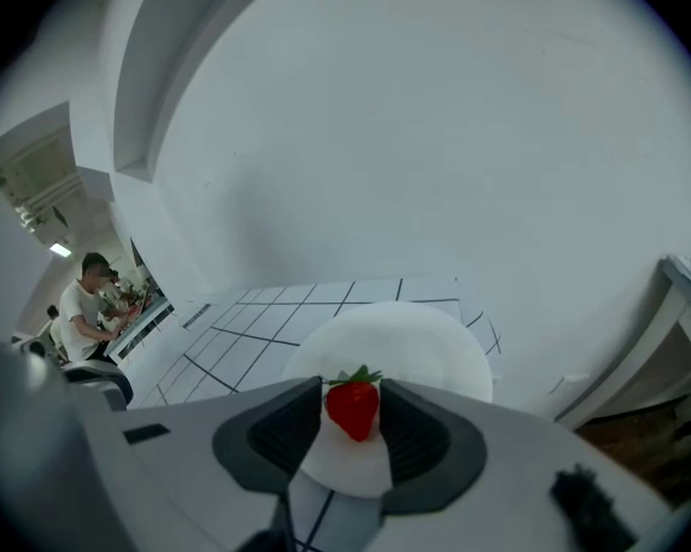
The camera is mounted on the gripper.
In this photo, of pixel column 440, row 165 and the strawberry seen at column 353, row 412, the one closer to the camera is the strawberry seen at column 353, row 412.
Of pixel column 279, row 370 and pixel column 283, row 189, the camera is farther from pixel column 283, row 189.
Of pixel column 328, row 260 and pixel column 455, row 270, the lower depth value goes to pixel column 455, row 270.
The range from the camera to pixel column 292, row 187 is thirty-one centimetres.
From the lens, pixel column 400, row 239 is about twenty-eight centimetres away.
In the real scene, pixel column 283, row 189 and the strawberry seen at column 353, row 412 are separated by thirty-six centimetres, point to point.
